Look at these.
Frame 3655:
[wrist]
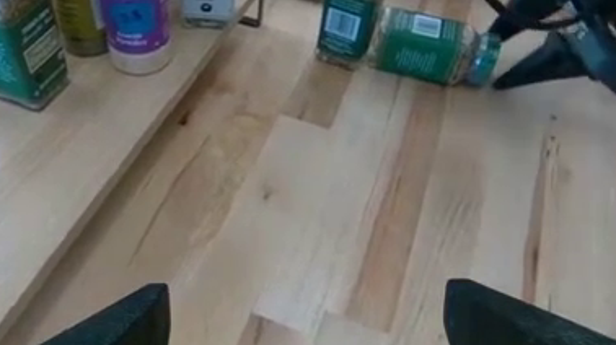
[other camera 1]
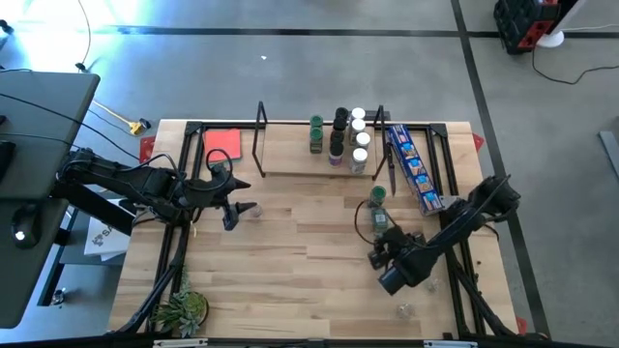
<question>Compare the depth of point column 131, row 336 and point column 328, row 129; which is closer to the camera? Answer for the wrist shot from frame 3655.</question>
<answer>Point column 131, row 336</answer>
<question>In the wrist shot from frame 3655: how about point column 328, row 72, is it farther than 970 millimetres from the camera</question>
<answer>No</answer>
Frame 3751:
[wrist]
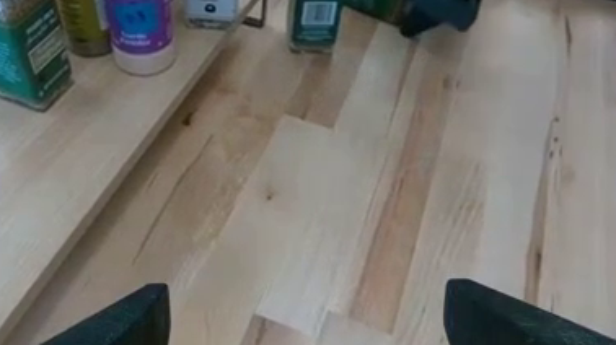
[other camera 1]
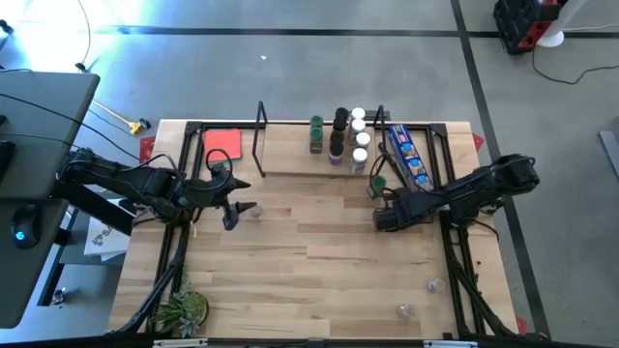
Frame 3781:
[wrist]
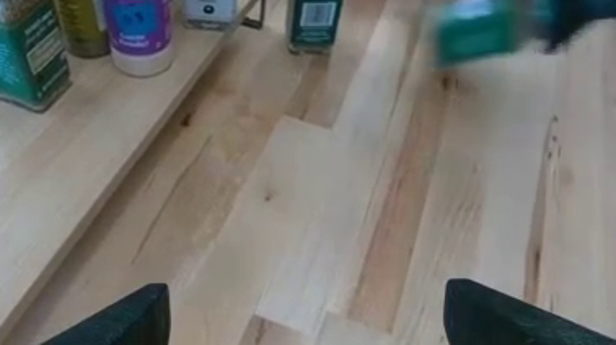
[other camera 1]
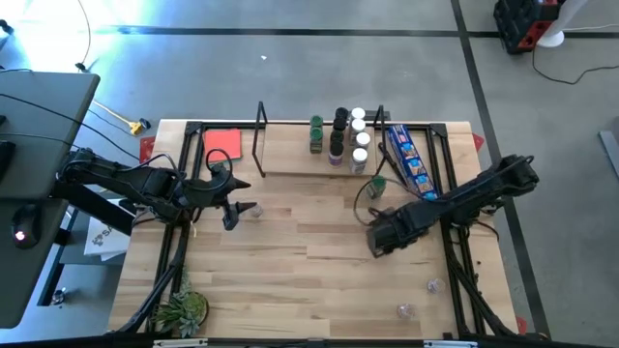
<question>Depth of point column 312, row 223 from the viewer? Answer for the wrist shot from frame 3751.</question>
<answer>384 millimetres</answer>
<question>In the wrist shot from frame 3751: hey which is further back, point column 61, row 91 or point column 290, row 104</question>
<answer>Point column 290, row 104</answer>
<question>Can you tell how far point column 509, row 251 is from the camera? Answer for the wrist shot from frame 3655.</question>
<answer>392 millimetres</answer>
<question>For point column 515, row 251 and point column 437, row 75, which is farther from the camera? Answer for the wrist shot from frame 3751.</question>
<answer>Point column 437, row 75</answer>
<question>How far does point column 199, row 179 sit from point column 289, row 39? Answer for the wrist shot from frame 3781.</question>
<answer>180 millimetres</answer>
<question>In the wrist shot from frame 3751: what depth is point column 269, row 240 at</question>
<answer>370 millimetres</answer>
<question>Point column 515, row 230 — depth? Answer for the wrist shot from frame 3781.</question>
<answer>406 millimetres</answer>
